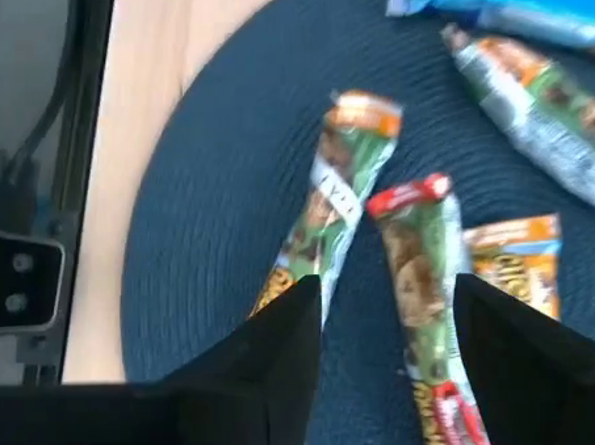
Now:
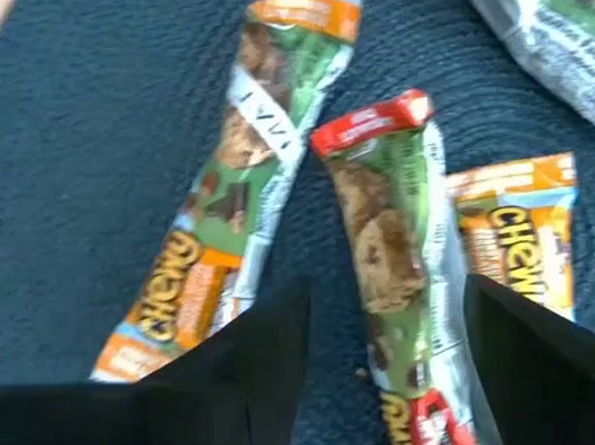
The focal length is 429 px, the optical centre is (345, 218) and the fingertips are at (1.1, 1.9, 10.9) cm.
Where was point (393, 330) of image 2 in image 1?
[421, 338]
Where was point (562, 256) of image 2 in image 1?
[547, 290]
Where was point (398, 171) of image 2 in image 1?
[426, 229]
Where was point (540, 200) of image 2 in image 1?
[531, 248]
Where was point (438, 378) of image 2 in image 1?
[452, 373]
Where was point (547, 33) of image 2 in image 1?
[536, 128]
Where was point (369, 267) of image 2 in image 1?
[405, 294]
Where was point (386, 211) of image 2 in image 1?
[418, 256]
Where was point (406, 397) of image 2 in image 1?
[429, 384]
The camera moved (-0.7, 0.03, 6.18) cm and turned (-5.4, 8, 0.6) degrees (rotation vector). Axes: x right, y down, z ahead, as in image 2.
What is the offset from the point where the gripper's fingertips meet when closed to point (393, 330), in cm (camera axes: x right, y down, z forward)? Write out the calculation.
Match in image 1: (421, 338)
Lens distortion: small
Without the rotation = (421, 338) rotated by (5.4, -8, -0.6) degrees = (360, 293)
Shift in y = 293 − 330 = -37 px
Pixels from centre = 293 − 218 = 75 px
Depth = (focal length × move down − pixels from centre × move ahead) ÷ shift = (429 × 0.03 − 75 × 6.18) ÷ (-37) = (12.87 − 463.5) ÷ (-37) = -450.63 ÷ (-37) = 12.2 cm
Right of the camera = (x − centre x) × depth ÷ focal length = (393 − 345) × 12.2 ÷ 429 = 1.4 cm
Down from the camera = (y − centre y) × depth ÷ focal length = (330 − 218) × 12.2 ÷ 429 = 3.2 cm
From the fingertips = (right, down, depth) − fingertips = (1.4, 3.2, 12.2) − (1.1, 1.9, 10.9) = (0.3, 1.3, 1.3) cm
Between the fingers? maybe
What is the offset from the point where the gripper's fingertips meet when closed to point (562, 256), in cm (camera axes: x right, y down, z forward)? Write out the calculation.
Match in image 1: (547, 290)
Lens distortion: small
Without the rotation = (547, 290) rotated by (5.4, -8, -0.6) degrees = (477, 245)
Shift in x = 477 − 562 = -85 px
Pixels from centre = 477 − 345 = 132 px
Depth = (focal length × move right − pixels from centre × move ahead) ÷ shift = (429 × (-0.7) − 132 × 6.18) ÷ (-85) = (-300.3 − 815.76) ÷ (-85) = -1116.06 ÷ (-85) = 13.1 cm
Right of the camera = (x − centre x) × depth ÷ focal length = (562 − 345) × 13.1 ÷ 429 = 6.6 cm
Down from the camera = (y − centre y) × depth ÷ focal length = (256 − 218) × 13.1 ÷ 429 = 1.2 cm
From the fingertips = (right, down, depth) − fingertips = (6.6, 1.2, 13.1) − (1.1, 1.9, 10.9) = (5.5, -0.7, 2.2) cm
Between the fingers? no
